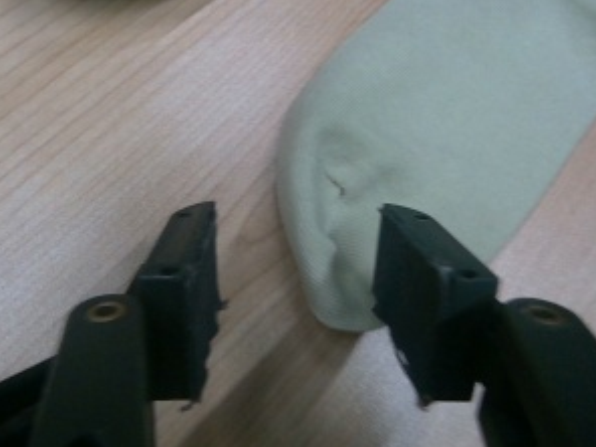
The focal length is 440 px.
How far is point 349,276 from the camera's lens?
9.9 cm

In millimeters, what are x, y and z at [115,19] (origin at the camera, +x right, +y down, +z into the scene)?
(-57, -64, 131)

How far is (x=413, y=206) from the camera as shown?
121 mm

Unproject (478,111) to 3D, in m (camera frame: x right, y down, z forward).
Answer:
(0.054, -0.034, 0.138)

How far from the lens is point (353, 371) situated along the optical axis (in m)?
0.109

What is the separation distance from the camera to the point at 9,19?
0.409 feet

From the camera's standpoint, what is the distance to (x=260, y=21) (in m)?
0.139

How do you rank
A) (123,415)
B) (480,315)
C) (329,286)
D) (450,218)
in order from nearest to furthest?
1. (123,415)
2. (480,315)
3. (329,286)
4. (450,218)

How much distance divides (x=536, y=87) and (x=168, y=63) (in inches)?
4.55

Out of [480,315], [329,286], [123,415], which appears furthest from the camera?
[329,286]

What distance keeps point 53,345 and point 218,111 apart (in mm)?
76

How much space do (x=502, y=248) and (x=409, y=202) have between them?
3.0 centimetres

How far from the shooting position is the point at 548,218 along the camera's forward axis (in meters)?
0.133

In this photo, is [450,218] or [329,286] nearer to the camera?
[329,286]

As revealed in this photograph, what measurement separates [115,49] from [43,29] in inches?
0.91

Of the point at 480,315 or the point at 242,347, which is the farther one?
the point at 242,347

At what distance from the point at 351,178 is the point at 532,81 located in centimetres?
7.4

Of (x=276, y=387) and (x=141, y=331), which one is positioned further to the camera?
(x=276, y=387)

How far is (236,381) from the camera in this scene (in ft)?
0.340

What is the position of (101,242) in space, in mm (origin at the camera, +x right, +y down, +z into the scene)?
(-51, 5, 108)

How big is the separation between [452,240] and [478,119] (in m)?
0.069

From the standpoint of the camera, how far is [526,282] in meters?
0.125

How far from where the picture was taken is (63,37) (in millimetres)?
126
